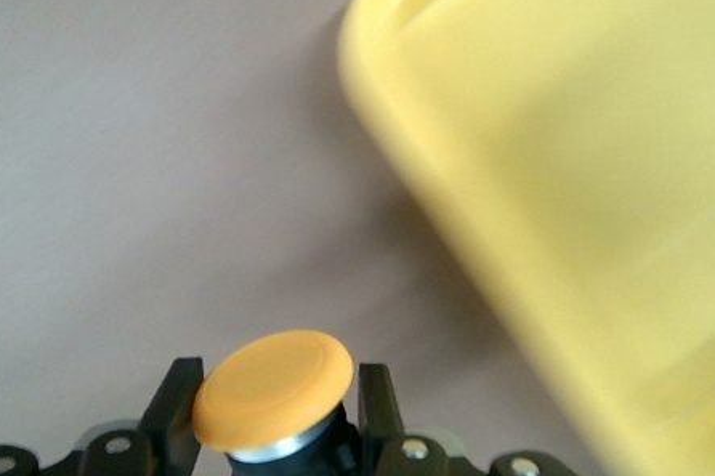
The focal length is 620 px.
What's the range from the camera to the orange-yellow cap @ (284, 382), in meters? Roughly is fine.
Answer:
0.14 m
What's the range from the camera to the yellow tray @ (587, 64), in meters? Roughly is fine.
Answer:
0.25 m
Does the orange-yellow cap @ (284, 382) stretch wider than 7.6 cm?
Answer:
No
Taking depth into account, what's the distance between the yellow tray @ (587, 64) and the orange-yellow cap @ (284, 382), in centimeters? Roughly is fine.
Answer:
19 cm
